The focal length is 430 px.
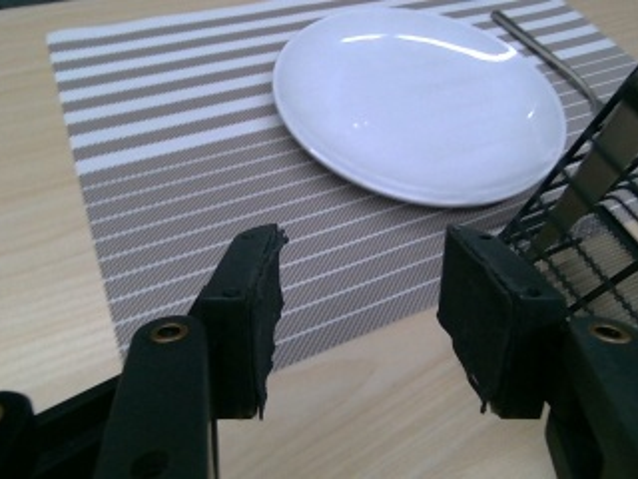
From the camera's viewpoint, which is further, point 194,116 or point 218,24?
point 218,24

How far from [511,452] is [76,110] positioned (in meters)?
0.315

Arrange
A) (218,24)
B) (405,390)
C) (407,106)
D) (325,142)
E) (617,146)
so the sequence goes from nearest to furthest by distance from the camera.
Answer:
(617,146) < (405,390) < (325,142) < (407,106) < (218,24)

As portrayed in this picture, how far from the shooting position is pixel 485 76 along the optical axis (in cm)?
32.3

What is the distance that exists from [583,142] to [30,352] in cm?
24.9

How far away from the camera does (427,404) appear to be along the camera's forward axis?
0.649ft

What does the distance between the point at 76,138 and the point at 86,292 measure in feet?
0.359

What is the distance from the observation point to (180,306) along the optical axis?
21.4 cm

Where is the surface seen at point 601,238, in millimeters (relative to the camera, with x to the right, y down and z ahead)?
(175, -1, 264)

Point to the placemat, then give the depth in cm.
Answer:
(174, 150), 26.8 cm

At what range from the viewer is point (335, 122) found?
0.940ft

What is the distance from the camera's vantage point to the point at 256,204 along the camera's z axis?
25.0cm

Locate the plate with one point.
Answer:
(417, 102)

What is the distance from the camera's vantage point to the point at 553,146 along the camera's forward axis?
27.6cm

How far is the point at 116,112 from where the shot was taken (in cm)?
28.3

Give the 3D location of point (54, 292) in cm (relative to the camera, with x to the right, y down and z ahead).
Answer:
(-13.1, 2.6, 21.4)

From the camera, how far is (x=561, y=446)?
0.067 meters

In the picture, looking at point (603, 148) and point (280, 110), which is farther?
point (280, 110)

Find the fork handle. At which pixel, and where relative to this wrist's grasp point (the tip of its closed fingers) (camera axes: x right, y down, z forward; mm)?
[545, 48], offset (177, -166, 243)

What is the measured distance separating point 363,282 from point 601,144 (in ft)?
0.402
